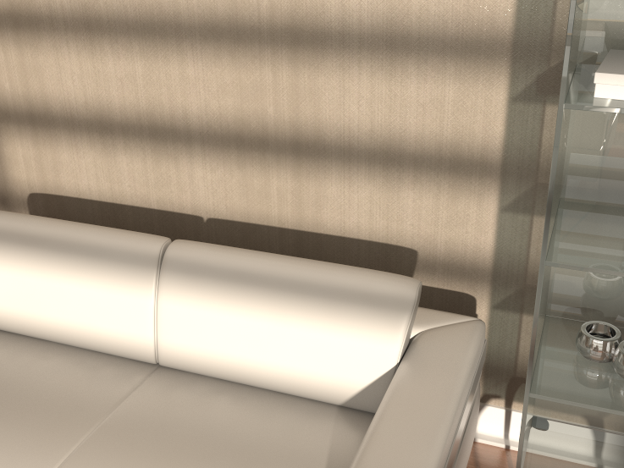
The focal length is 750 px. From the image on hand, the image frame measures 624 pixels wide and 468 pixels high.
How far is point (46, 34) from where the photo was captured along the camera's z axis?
2.47m

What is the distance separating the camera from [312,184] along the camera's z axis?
7.65 feet

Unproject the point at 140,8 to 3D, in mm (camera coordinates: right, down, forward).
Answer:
(-527, -691, 2305)

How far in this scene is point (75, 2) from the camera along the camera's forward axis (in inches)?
93.7

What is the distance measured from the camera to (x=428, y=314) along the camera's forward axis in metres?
2.05

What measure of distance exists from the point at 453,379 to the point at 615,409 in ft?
1.22

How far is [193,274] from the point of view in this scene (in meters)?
2.07

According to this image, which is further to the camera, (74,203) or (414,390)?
(74,203)

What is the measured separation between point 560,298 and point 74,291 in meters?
1.36

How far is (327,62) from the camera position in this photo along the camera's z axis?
2.15 m

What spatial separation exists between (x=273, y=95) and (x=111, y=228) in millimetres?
623

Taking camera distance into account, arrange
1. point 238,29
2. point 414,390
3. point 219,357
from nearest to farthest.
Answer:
1. point 414,390
2. point 219,357
3. point 238,29

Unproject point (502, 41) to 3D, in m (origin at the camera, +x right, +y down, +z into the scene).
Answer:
(0.50, -0.51, 1.95)

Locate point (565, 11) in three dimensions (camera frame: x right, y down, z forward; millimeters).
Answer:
(635, -559, 1862)

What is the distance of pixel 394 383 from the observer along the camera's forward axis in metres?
1.78

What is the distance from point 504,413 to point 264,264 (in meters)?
0.97

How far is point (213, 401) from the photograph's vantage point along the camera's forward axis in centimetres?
202

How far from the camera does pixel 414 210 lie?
224 cm

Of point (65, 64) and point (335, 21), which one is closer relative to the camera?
point (335, 21)

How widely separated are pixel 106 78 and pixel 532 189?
1395 millimetres

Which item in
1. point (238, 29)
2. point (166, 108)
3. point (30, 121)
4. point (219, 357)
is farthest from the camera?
point (30, 121)

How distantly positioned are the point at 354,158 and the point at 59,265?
36.3 inches

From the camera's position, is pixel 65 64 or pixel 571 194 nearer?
pixel 571 194
